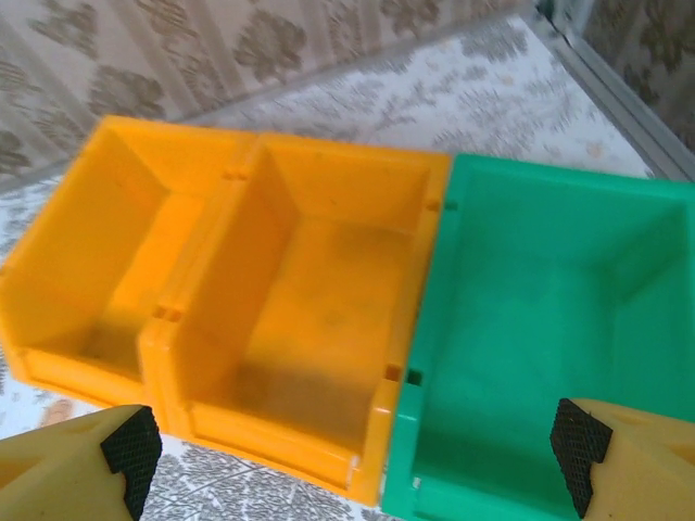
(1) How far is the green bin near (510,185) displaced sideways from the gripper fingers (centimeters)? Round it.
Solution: The lateral move that lines the hand up with the green bin near (510,185) is 9 cm right.
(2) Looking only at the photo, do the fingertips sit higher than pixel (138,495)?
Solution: Yes.
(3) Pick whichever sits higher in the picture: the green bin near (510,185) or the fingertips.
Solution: In the picture, the green bin near (510,185) appears higher than the fingertips.
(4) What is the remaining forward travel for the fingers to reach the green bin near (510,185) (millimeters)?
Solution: The forward offset of the green bin near (510,185) from the gripper's fingertips along the approach axis is 156 mm.
